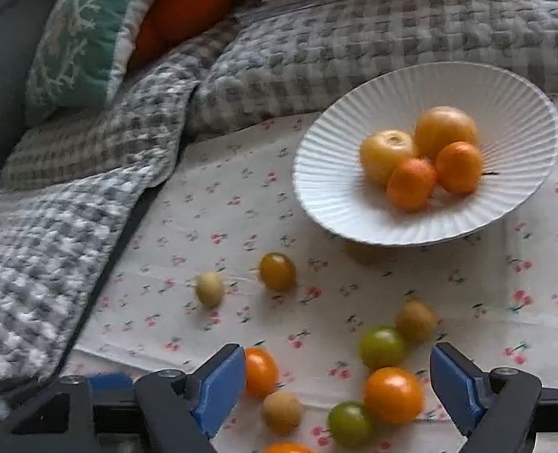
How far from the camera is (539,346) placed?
22.4cm

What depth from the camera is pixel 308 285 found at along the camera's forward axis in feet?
1.097

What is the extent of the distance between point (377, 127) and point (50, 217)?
383mm

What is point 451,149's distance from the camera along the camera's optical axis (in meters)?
0.292

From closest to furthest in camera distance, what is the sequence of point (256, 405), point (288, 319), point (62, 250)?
point (256, 405)
point (288, 319)
point (62, 250)

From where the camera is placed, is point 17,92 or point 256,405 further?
point 17,92

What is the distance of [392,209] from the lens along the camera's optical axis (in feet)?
1.038

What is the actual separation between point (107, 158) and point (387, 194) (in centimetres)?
41.1

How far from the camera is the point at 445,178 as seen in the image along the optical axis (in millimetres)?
293

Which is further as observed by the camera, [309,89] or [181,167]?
[181,167]

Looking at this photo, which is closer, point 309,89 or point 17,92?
point 309,89

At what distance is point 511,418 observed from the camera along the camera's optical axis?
0.067 metres

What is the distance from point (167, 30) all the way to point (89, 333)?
18.63 inches

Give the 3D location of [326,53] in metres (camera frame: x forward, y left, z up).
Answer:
(0.445, -0.047, 0.184)

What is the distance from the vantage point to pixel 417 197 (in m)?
0.294

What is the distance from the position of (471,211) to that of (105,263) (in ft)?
1.249

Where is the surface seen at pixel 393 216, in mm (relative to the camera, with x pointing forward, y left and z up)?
(309, -82, 7)

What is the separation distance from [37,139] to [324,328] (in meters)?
0.695

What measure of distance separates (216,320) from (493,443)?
1.008 ft

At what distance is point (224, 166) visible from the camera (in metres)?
0.482

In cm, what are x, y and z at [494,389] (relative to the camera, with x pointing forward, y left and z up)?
(8.5, -4.7, -3.6)

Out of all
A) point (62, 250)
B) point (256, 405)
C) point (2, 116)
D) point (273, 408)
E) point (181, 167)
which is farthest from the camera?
point (2, 116)

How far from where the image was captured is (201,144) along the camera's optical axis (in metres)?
0.539
